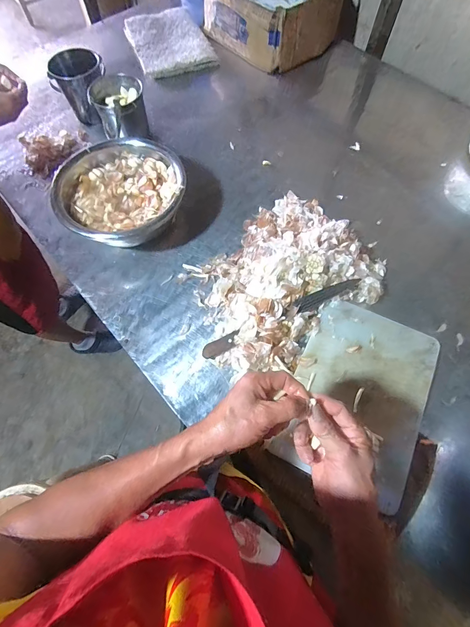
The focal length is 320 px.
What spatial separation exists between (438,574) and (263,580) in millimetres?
416

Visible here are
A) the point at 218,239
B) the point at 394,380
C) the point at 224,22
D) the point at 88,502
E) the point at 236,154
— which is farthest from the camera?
the point at 224,22

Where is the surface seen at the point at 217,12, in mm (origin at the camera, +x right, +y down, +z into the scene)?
(-54, -955, 1005)

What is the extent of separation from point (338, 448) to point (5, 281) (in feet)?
3.010

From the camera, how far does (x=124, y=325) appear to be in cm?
67.1

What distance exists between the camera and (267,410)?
353 millimetres

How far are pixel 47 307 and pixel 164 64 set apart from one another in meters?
0.872

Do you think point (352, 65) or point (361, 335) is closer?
point (361, 335)

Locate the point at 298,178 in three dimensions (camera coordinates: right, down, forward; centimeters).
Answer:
(17.0, -35.9, 84.2)

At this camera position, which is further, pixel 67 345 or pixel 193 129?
pixel 67 345

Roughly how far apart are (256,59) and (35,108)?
2.335 ft

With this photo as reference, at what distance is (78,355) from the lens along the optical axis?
4.650 ft

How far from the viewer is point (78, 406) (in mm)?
1364

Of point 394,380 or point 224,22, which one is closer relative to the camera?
point 394,380

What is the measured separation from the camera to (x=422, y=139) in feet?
2.875

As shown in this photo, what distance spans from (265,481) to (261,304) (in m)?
0.323

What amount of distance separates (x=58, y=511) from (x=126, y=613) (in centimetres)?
16.2

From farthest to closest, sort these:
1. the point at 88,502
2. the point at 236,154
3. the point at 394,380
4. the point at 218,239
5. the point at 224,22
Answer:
the point at 224,22 → the point at 236,154 → the point at 218,239 → the point at 394,380 → the point at 88,502

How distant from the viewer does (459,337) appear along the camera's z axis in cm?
64.5

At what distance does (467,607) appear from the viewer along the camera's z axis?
0.477 metres

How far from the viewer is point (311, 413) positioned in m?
0.382

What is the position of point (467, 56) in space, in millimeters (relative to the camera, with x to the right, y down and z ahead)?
(702, -774, 953)

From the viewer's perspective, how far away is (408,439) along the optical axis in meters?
0.560
